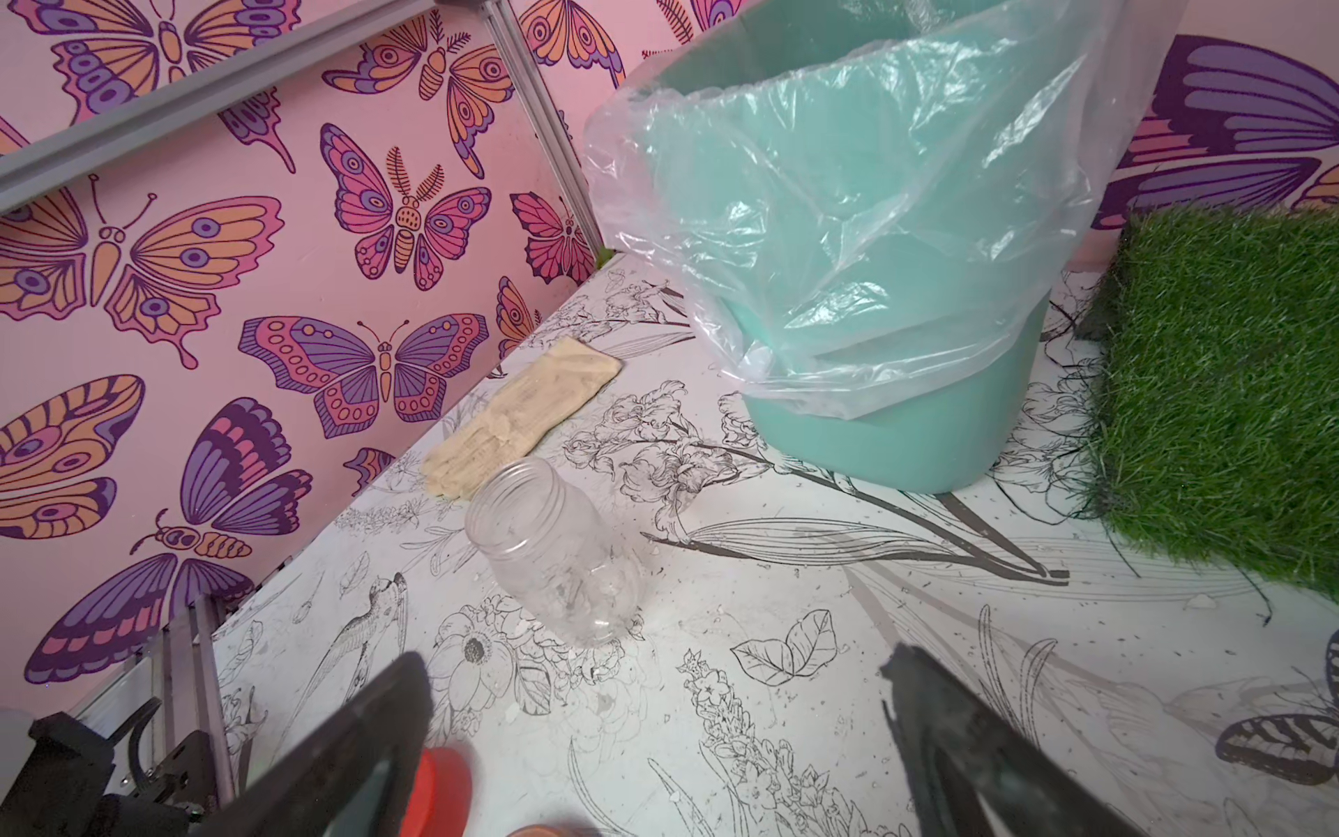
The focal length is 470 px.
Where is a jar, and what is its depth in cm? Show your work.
Position in the image: (569, 568)
Endpoints: (490, 479), (621, 630)
Size in the image = √((621 − 490)² + (630 − 479)²) = 200 px
Physical size ≈ 13.3 cm
Distance = focal length × physical size ÷ size in the image = 470 × 13.3 ÷ 200 = 31.3 cm
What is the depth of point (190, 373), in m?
0.521
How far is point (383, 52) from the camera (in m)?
0.582
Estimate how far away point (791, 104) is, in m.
0.178
